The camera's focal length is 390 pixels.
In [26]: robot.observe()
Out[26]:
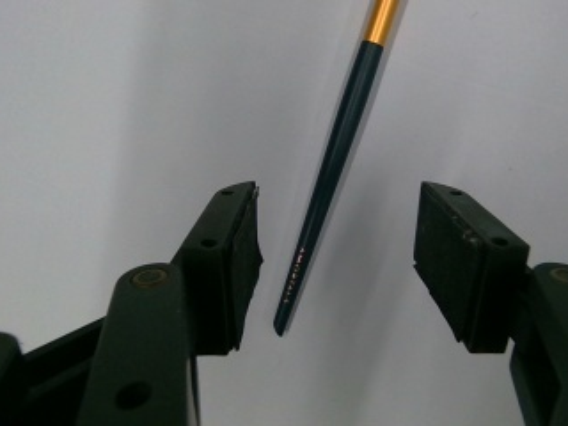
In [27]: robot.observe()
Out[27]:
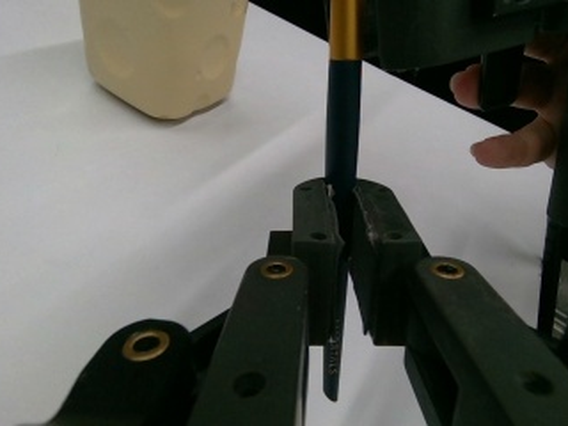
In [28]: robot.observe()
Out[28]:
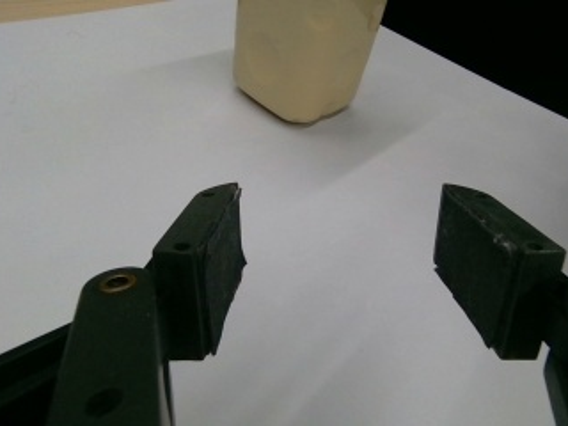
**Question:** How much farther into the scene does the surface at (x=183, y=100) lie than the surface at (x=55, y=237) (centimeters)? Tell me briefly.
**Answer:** It's 9.9 cm deeper.

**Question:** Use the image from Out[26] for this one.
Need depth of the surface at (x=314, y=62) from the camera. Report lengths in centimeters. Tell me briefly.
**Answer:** 13.1 cm or so.

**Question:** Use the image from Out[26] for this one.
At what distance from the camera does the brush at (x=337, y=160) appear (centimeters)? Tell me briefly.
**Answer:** It's 13.3 cm away.

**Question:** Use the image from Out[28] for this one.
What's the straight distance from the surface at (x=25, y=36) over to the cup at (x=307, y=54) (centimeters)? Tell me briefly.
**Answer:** Around 22.8 cm.

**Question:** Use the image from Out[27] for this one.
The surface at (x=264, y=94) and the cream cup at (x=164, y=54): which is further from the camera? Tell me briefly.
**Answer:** That's the surface at (x=264, y=94).

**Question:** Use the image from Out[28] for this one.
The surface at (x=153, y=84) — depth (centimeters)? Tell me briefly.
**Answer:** Around 30.0 cm.

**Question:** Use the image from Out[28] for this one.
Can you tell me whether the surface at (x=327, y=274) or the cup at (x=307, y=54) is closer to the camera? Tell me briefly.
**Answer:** I'd say the surface at (x=327, y=274).

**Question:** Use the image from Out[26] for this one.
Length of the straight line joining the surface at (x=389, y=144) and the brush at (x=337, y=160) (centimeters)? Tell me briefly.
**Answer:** That's roughly 1.9 cm.

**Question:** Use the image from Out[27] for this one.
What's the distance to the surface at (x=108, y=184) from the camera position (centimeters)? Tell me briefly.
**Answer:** That's 22.3 cm.

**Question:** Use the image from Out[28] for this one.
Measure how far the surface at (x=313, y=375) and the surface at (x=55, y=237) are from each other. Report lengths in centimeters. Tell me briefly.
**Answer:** 13.7 cm or so.

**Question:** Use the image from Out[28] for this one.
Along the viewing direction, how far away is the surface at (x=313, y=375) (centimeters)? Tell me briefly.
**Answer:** About 16.3 cm from the camera.

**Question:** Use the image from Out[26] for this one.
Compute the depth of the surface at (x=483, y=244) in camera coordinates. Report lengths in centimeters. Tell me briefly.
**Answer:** The depth is 7.3 cm.

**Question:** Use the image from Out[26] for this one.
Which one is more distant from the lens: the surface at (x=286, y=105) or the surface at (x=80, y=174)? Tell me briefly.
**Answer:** I think the surface at (x=80, y=174).

